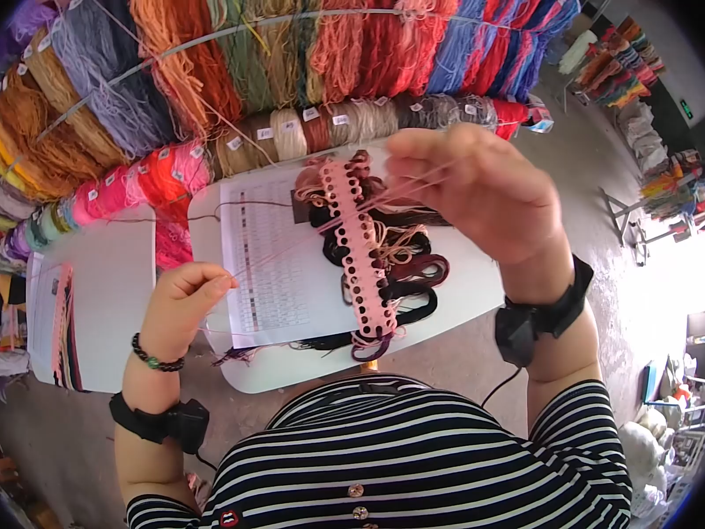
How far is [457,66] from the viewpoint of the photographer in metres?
0.371

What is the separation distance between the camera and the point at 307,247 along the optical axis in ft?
1.443

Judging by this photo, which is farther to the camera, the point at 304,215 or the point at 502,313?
the point at 304,215

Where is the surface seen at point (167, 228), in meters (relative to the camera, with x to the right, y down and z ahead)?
(-0.453, -0.089, 0.550)

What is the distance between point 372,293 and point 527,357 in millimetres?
255

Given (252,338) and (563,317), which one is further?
(252,338)

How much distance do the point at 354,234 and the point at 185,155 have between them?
0.335 meters

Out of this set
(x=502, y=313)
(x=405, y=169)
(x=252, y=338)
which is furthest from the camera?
(x=252, y=338)

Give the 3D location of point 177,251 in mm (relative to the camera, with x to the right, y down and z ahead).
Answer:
(-488, -37, 646)

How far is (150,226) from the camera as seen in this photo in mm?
412

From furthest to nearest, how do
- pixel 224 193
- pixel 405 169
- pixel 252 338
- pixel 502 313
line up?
1. pixel 224 193
2. pixel 252 338
3. pixel 502 313
4. pixel 405 169

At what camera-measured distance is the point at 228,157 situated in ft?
1.363

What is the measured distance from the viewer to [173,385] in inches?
9.46

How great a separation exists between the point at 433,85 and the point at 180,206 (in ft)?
1.872

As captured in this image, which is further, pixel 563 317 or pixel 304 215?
pixel 304 215

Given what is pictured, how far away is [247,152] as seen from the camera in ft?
1.350

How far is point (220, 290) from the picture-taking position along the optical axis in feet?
0.793

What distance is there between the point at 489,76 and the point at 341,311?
0.542 metres

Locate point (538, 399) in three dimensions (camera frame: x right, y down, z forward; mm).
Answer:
(232, 165, 246)

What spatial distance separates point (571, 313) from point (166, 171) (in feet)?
1.975

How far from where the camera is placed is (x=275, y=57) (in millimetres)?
290

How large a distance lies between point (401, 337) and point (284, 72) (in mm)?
458

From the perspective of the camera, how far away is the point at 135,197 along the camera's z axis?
396mm
